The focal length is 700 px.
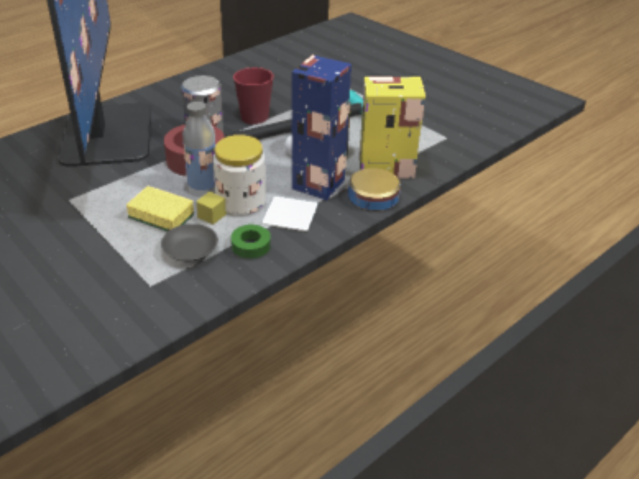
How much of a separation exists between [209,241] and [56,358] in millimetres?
295

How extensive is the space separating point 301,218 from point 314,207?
38 mm

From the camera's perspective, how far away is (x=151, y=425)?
160.6cm

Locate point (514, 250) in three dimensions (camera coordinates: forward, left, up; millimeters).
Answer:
(2142, -575, -29)

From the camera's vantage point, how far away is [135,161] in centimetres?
126.7

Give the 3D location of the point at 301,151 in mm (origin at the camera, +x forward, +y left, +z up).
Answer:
(1149, 30, 146)

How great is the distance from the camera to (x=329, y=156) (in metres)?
1.131

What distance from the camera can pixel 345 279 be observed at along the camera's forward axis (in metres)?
2.015

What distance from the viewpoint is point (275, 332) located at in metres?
1.847

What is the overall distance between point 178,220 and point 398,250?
3.686ft

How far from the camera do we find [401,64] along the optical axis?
5.274ft

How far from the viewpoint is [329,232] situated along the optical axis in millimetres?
1124

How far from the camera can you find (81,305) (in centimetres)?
97.5

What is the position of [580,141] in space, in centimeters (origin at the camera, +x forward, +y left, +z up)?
(263.4, -94.6, 35.9)

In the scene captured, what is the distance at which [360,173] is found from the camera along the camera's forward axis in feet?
3.919
